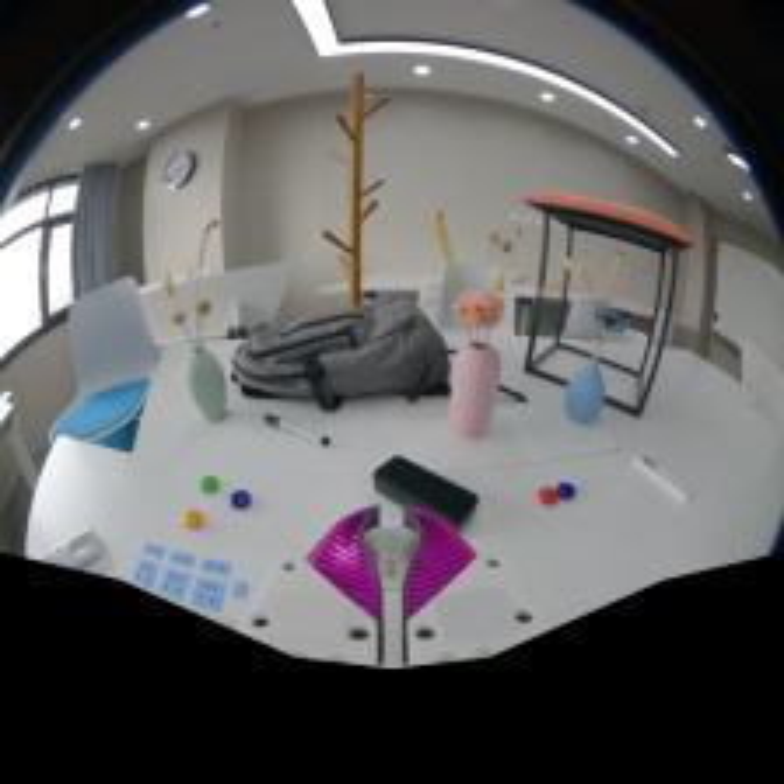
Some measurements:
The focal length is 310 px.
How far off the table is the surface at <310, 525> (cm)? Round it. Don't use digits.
Zero centimetres
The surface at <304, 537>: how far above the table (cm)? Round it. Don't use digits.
Zero centimetres
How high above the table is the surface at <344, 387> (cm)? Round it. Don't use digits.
Four centimetres
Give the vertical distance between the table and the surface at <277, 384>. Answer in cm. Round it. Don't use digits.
Four centimetres
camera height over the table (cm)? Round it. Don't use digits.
Thirty centimetres
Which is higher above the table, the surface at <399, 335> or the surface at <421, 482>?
The surface at <399, 335>
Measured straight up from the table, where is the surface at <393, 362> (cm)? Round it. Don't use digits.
Eight centimetres
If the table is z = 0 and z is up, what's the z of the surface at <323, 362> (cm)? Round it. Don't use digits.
Nine centimetres
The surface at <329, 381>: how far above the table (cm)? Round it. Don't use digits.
Six centimetres
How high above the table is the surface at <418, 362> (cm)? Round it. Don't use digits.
Eight centimetres
